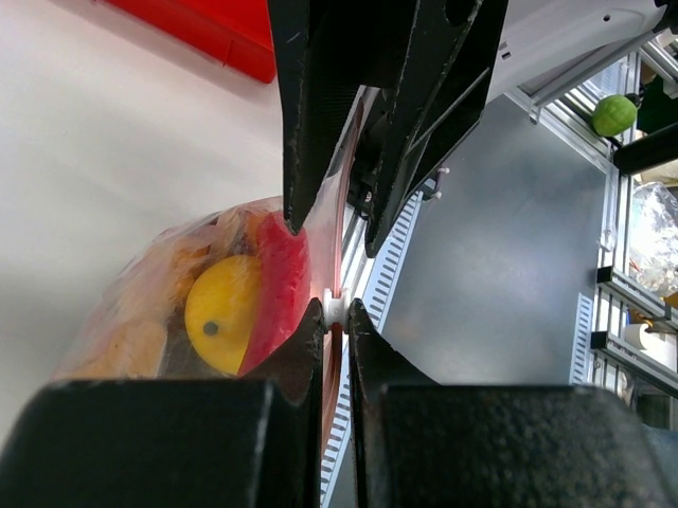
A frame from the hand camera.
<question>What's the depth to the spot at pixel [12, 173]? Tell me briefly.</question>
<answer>The depth of the spot at pixel [12, 173] is 381 millimeters.</answer>
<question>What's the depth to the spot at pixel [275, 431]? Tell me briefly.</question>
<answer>The depth of the spot at pixel [275, 431] is 38 millimeters.</answer>
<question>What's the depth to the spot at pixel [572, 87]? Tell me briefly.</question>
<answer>The depth of the spot at pixel [572, 87] is 708 millimeters.</answer>
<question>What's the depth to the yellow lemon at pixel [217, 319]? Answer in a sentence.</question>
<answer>The depth of the yellow lemon at pixel [217, 319] is 259 millimeters.</answer>
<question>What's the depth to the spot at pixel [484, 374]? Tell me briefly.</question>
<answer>The depth of the spot at pixel [484, 374] is 564 millimeters.</answer>
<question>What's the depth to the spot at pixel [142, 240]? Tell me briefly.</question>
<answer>The depth of the spot at pixel [142, 240] is 415 millimeters.</answer>
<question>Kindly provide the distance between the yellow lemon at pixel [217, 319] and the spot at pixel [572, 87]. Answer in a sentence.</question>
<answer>Taking depth into account, the yellow lemon at pixel [217, 319] and the spot at pixel [572, 87] are 734 millimeters apart.</answer>
